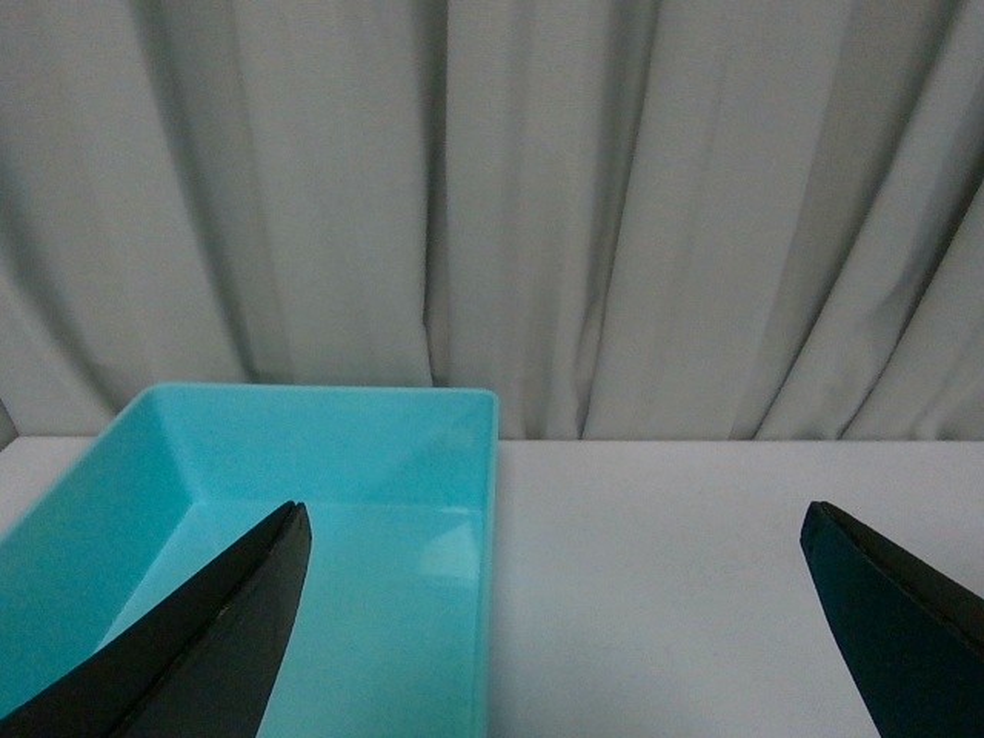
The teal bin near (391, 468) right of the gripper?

No.

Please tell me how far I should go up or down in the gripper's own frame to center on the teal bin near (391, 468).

20.8 centimetres down.

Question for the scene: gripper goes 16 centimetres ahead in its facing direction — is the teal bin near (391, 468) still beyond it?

Yes.

